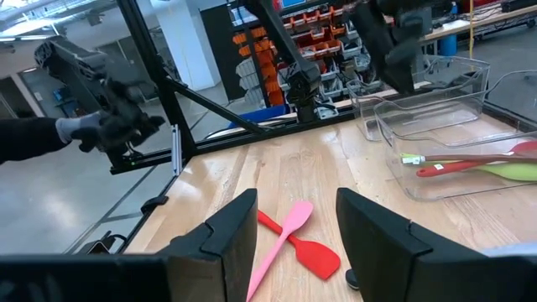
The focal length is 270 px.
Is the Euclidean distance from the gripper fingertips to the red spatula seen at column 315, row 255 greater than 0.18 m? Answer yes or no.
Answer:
Yes.
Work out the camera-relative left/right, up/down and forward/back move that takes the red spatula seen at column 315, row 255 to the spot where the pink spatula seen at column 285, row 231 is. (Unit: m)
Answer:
Left by 0.036 m, up by 0.019 m, forward by 0.043 m.
